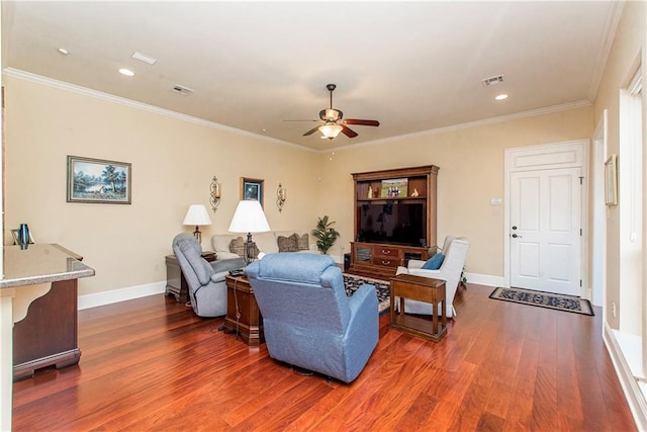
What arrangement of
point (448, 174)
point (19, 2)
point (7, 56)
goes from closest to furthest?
point (19, 2) < point (7, 56) < point (448, 174)

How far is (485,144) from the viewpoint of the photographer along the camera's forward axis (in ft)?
17.2

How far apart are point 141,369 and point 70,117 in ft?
11.1

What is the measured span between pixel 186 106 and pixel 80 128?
137cm

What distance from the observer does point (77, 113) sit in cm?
394

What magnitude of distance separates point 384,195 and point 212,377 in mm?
4744

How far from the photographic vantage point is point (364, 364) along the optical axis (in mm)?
2469

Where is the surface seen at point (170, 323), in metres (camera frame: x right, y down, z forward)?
(-1.78, 1.25, 3.51)

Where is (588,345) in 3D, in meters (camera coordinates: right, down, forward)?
(2.56, 1.25, 2.92)

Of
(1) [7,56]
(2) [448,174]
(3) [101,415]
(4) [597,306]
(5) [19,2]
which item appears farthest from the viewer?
(2) [448,174]

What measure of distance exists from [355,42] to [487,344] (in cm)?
319

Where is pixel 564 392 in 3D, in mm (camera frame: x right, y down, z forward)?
(1755, 1280, 2197)

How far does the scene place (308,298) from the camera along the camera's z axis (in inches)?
84.6

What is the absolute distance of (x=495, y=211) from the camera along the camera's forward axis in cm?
517

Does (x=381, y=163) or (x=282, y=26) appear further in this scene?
(x=381, y=163)

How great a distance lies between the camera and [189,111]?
15.8 feet

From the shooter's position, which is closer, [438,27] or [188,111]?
[438,27]

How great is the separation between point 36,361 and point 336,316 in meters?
2.44

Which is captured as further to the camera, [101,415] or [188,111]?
[188,111]

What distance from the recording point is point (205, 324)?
3.51 metres

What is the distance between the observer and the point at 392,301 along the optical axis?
11.2ft

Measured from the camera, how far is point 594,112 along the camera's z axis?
164 inches

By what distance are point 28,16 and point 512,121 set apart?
6111mm
